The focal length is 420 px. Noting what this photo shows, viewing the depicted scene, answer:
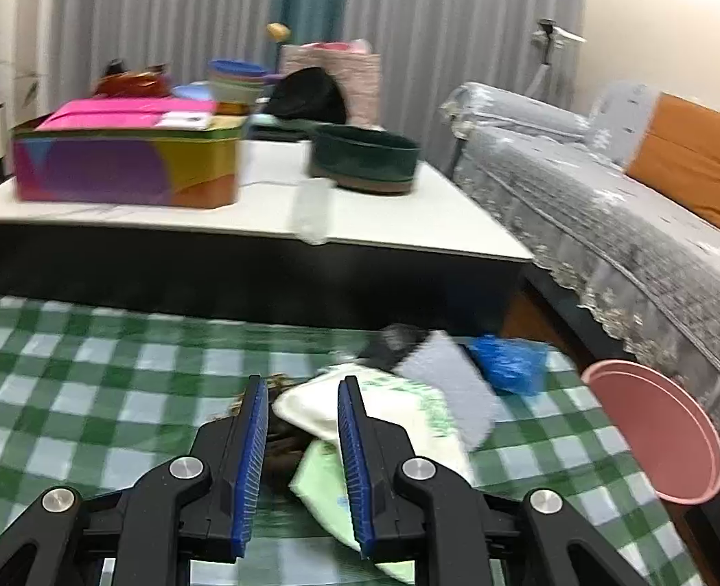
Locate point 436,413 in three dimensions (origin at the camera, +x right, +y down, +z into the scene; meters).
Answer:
(0.053, 0.080, 0.272)

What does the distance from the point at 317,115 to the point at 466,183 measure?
3.623 feet

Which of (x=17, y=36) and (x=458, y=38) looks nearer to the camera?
(x=17, y=36)

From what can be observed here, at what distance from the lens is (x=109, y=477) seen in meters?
0.222

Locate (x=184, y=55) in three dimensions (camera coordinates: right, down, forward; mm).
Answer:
(-848, -1199, 1745)

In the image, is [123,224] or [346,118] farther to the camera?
[346,118]

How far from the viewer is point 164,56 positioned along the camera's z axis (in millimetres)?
1722

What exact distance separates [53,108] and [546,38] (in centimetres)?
264.8

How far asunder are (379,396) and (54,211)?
33.0 centimetres

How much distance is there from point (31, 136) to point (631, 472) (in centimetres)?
63.9

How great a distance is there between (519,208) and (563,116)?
0.860 meters

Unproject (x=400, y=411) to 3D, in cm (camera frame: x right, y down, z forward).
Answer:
(2.7, 7.4, 25.9)

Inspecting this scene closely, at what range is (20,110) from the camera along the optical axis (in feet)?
4.082

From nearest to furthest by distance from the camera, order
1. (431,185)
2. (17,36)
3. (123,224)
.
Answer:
(123,224) → (431,185) → (17,36)

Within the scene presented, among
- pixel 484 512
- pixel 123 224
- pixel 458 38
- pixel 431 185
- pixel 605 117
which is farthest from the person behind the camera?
pixel 458 38

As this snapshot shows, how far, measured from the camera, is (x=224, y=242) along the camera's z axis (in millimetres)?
344

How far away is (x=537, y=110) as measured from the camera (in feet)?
5.546

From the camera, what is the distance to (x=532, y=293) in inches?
51.22

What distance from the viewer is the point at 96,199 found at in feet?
1.103

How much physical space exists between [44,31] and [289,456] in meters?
2.111

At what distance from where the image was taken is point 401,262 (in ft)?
1.247

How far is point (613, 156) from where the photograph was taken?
5.168ft

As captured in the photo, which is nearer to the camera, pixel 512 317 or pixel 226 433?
pixel 226 433
